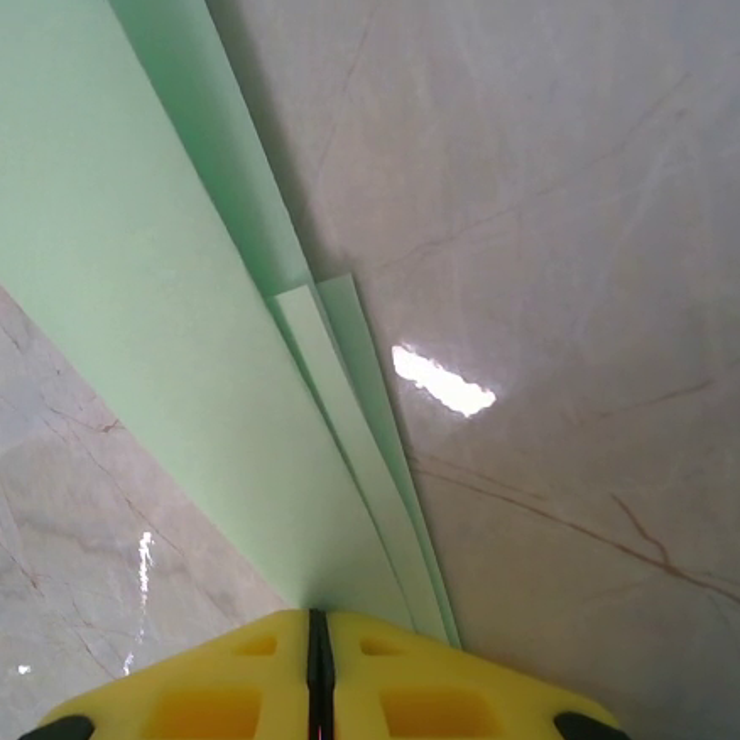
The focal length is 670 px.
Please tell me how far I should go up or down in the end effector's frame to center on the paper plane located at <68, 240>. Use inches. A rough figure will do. 2 inches up
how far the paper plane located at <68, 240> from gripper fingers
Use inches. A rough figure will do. 3 inches
